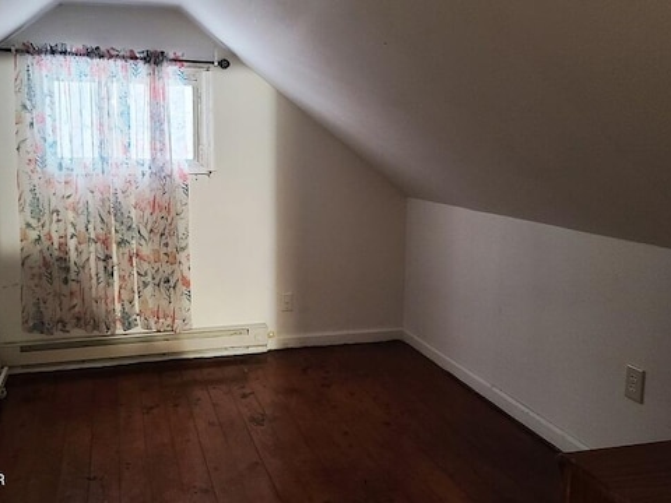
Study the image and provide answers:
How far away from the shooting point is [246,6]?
2222 millimetres

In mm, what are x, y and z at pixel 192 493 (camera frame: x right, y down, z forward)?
(-518, 875, 2033)

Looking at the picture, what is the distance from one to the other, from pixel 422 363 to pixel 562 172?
5.86ft

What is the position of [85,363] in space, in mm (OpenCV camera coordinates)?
(-1404, 634, 3133)

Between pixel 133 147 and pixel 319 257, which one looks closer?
pixel 133 147

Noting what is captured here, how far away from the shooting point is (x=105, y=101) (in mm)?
2885

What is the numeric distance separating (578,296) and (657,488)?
3.99 feet

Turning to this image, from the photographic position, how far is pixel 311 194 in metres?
3.51

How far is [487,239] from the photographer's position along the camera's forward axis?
2876 mm

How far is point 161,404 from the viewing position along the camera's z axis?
9.03 ft

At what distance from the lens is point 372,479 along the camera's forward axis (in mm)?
2166

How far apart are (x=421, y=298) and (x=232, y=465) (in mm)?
1730

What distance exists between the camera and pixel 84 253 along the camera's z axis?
2.99m

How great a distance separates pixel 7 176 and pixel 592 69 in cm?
280

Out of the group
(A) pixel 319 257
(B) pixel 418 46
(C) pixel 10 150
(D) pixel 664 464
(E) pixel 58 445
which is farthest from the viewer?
(A) pixel 319 257

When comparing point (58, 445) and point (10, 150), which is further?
point (10, 150)

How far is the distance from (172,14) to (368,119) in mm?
1332

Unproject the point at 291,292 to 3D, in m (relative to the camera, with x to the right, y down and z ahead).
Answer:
(-0.28, 0.26, 3.55)

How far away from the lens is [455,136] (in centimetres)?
214

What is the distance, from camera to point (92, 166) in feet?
9.60

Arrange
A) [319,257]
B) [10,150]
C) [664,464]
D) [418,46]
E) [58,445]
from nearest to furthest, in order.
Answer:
1. [664,464]
2. [418,46]
3. [58,445]
4. [10,150]
5. [319,257]

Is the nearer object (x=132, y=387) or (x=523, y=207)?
(x=523, y=207)

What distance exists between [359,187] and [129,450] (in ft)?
6.70
